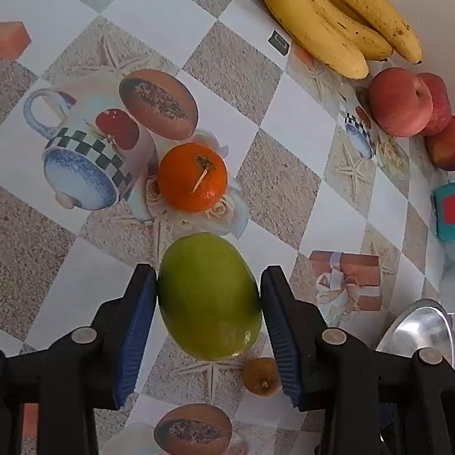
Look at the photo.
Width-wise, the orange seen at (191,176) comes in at 4cm.
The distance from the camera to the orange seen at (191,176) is 16cm.
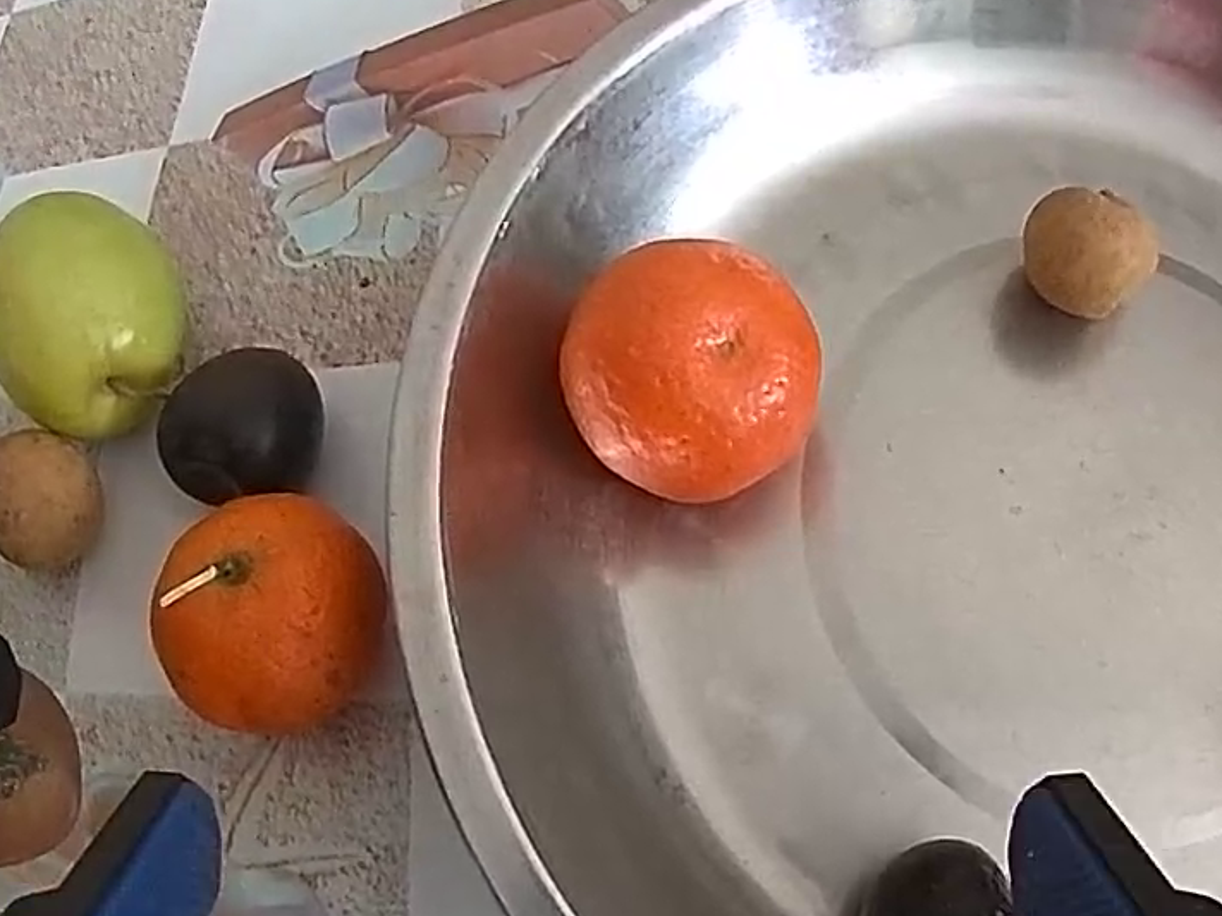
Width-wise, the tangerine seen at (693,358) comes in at 4cm.
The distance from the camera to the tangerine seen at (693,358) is 15cm.
